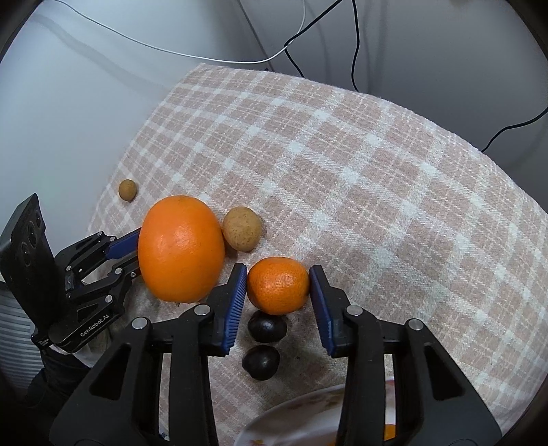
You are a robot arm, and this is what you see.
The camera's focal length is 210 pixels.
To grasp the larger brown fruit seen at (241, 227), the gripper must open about 0.026 m.
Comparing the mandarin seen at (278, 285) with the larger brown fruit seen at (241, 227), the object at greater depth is the larger brown fruit.
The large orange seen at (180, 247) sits 0.114 m from the camera.
